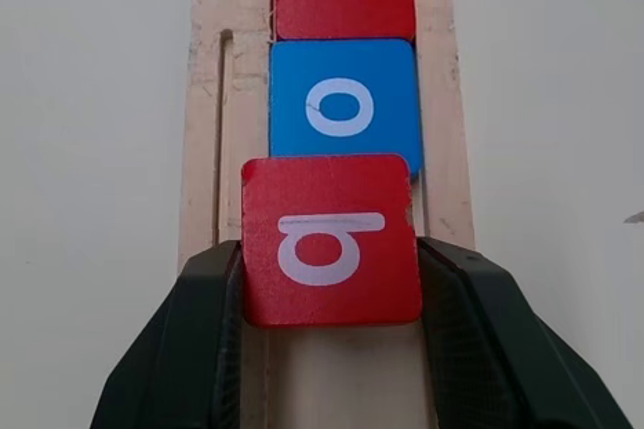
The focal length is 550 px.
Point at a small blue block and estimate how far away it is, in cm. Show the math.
Position in the image: (342, 95)
Endpoints: (270, 106), (418, 106)
Span in the image = 418 − 270 = 148 px
Actual span ≈ 3.1 cm
Depth = focal length × actual span / span in the image = 550 × 3.1 / 148 = 11.5 cm
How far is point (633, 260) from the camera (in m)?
0.121
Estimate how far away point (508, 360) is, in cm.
6.5
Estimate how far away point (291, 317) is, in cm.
8.9
